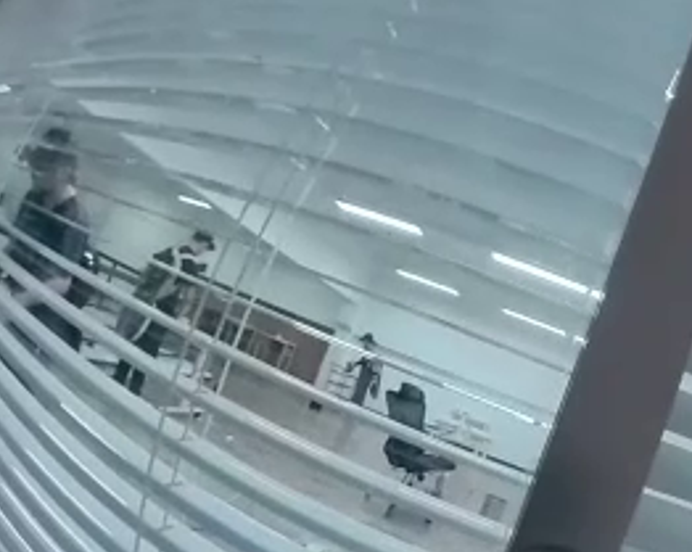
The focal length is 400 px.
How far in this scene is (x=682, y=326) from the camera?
0.09m

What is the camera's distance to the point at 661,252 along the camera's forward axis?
0.329 feet

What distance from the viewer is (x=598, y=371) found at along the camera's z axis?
0.319ft

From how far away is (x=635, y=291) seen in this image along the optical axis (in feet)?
0.33

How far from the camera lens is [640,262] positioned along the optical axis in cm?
10.2

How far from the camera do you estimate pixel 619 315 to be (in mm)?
100
